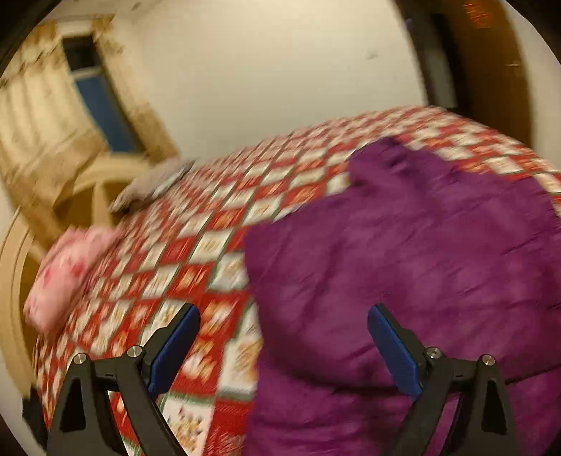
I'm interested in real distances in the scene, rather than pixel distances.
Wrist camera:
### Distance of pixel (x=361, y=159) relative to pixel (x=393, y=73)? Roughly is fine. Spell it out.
one hundred ninety-three centimetres

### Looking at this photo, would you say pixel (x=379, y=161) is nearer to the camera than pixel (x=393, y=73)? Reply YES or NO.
YES

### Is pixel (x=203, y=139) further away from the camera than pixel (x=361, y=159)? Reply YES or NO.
YES

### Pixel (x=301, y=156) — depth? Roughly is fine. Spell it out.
seventy-one centimetres

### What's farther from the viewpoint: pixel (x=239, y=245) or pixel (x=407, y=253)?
pixel (x=239, y=245)

